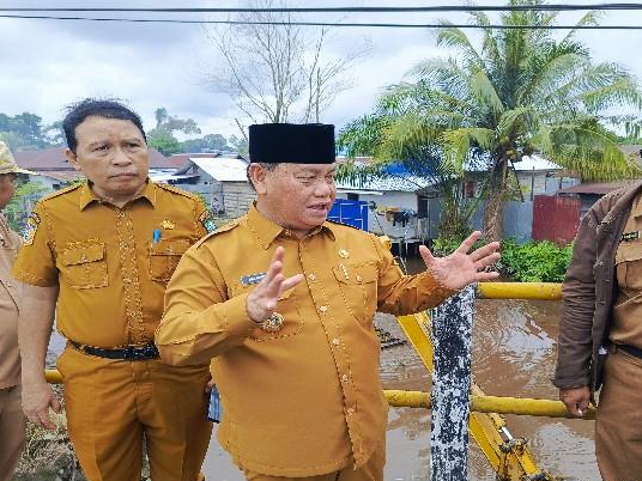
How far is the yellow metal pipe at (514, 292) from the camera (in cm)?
210.4
